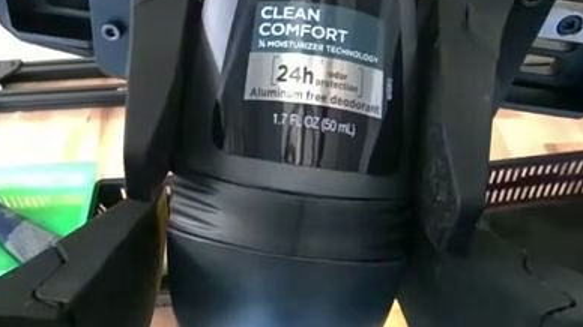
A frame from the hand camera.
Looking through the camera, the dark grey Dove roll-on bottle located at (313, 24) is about 8.2 cm away.
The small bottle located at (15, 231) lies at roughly 41.7 cm from the camera.
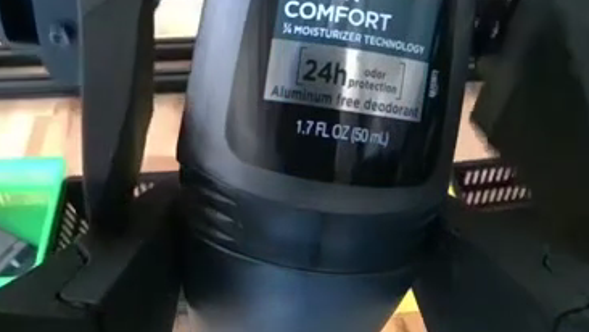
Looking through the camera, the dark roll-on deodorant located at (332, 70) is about 8.0 cm away.
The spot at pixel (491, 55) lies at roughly 14.7 cm from the camera.
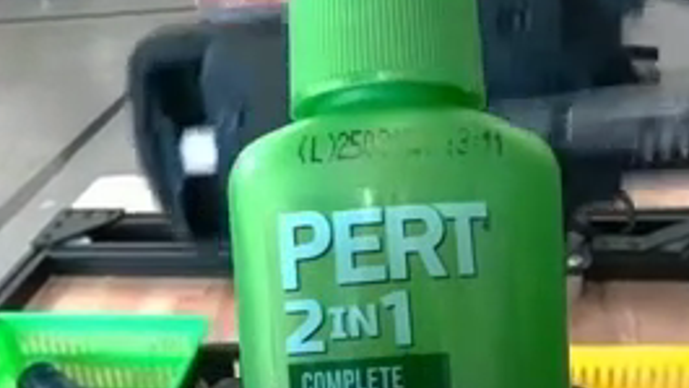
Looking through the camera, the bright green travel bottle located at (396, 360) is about 8.1 cm away.
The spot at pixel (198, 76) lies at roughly 21.0 cm from the camera.
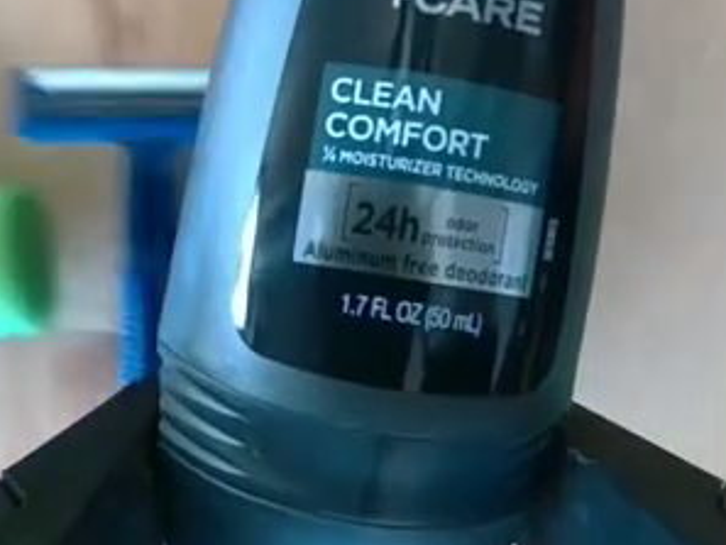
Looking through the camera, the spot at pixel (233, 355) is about 8.3 cm away.
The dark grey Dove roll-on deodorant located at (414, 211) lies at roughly 8.1 cm from the camera.
